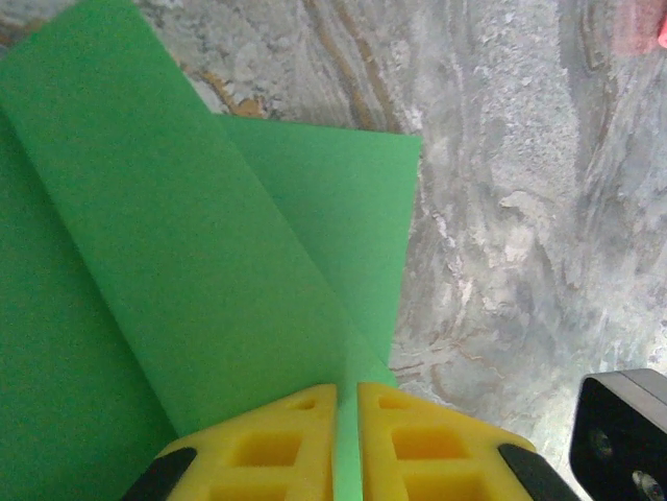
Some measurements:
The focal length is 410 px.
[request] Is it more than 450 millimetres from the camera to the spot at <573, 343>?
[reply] no
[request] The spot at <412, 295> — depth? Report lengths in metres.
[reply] 0.117 metres from the camera.
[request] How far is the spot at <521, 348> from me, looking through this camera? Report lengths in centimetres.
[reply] Somewhere near 18.7 centimetres.
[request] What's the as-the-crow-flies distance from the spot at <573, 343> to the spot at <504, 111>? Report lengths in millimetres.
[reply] approx 180 millimetres
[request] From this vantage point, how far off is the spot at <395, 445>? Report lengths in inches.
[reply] That's 2.7 inches.
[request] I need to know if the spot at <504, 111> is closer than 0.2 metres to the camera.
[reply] yes
